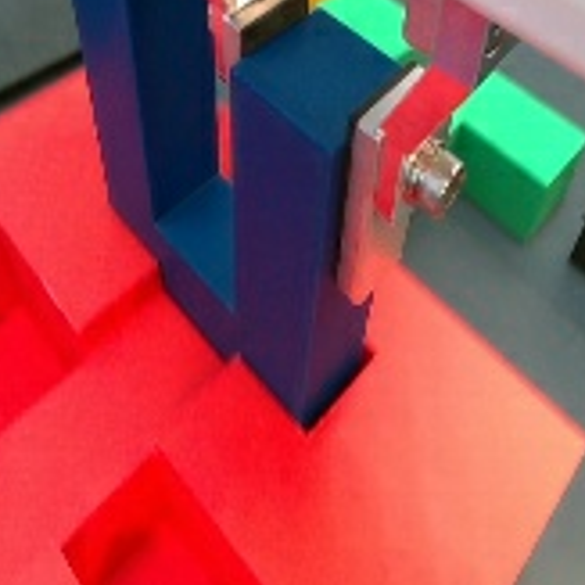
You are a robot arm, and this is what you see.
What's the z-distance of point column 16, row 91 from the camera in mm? 331
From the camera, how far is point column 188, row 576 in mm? 188
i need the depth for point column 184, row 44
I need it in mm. 172
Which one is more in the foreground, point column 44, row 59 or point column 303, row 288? point column 303, row 288
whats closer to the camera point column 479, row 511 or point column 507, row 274 point column 479, row 511
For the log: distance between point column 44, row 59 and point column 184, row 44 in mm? 207
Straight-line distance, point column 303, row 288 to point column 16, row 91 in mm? 264
